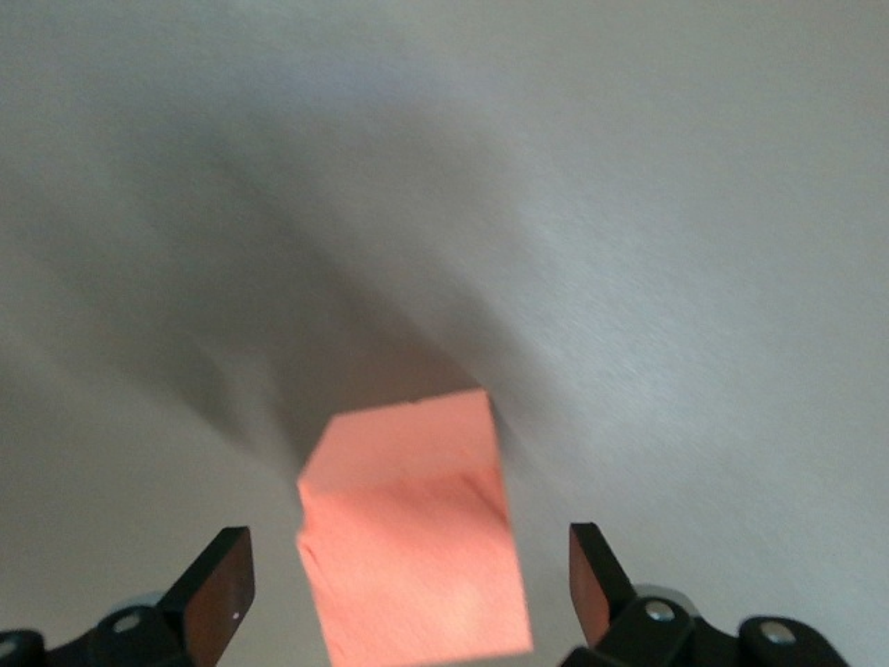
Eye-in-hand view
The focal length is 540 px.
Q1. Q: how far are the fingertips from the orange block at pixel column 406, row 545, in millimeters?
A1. 18 millimeters

